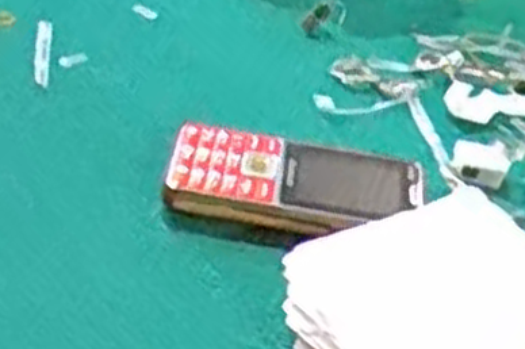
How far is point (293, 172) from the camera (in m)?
0.48
